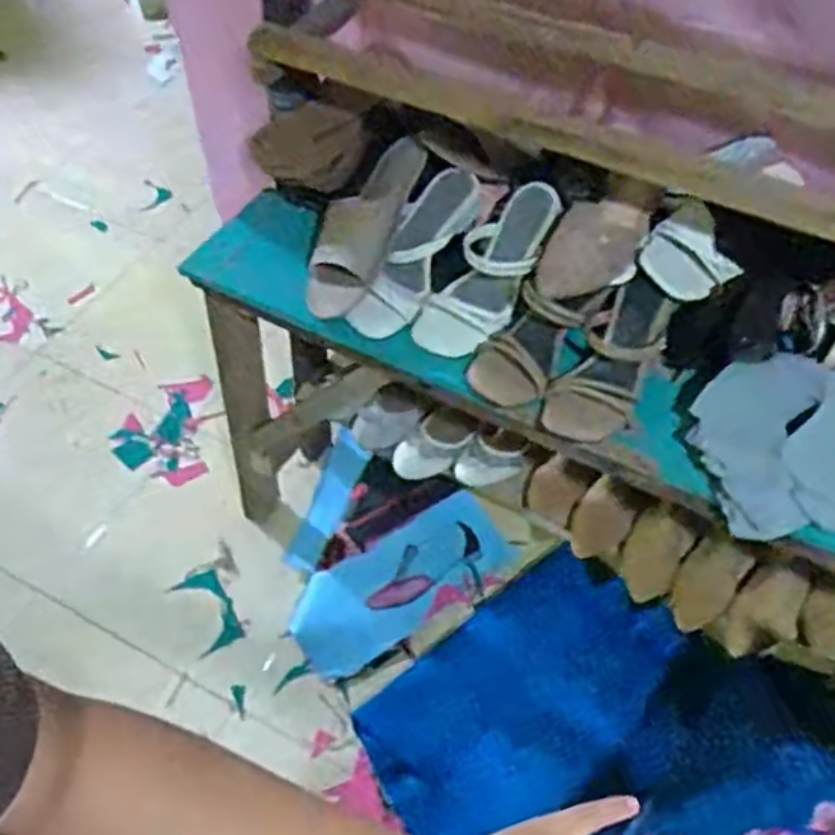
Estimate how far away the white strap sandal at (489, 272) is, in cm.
97.7
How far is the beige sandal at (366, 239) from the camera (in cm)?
103.3
